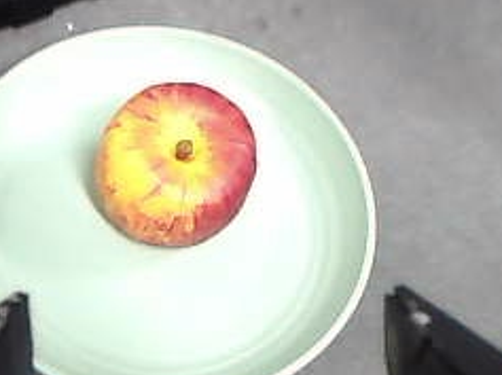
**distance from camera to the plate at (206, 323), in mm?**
430

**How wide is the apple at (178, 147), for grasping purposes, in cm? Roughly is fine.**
7

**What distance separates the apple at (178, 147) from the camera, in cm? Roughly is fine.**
40

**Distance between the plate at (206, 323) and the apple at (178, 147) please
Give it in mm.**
84

